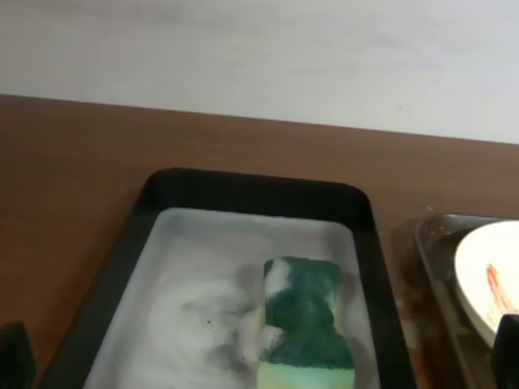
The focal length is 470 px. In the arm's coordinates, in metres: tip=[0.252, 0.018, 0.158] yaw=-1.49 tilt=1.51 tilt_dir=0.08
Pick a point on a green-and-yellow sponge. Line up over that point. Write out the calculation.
Green-and-yellow sponge: pixel (307, 326)
Going straight down, the gripper lands: below the image
Error right in the image ≈ 0.037 m
Error up in the image ≈ 0.131 m
Image right, in the arm's axes = (cos(yaw), sin(yaw)) = (cos(-1.49), sin(-1.49)) = (0.081, -0.997)
Image up, in the arm's axes = (-sin(yaw), cos(yaw)) = (0.997, 0.081)
Move = error right × image right + error up × image up = 0.037 × (0.081, -0.997) + 0.131 × (0.997, 0.081) = (0.134, -0.026) m
Target = tip + move = (0.252, 0.018) + (0.134, -0.026) = (0.386, -0.008) m
Distance to move = √(0.134² + (-0.026)²) = 0.136 m
Lined up already (within 0.02 m)? 0.136 ≥ 0.02, so no
